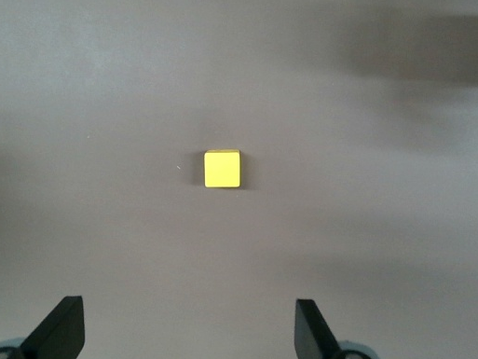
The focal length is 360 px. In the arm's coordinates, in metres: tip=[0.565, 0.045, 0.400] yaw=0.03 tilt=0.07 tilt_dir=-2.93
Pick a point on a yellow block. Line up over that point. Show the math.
Yellow block: pixel (222, 168)
Spot straight below the gripper: (223, 186)
Error right in the image ≈ -0.002 m
Error up in the image ≈ 0.026 m
Image right, in the arm's axes = (cos(yaw), sin(yaw)) = (cos(0.03), sin(0.03)) = (1.000, 0.030)
Image up, in the arm's axes = (-sin(yaw), cos(yaw)) = (-0.030, 1.000)
Move = error right × image right + error up × image up = -0.002 × (1.000, 0.030) + 0.026 × (-0.030, 1.000) = (-0.003, 0.026) m
Goal = tip + move = (0.565, 0.045) + (-0.003, 0.026) = (0.562, 0.071) m
Distance to move = √((-0.003)² + 0.026²) = 0.026 m
Already lined up (within 0.02 m)? 0.026 ≥ 0.02, so no
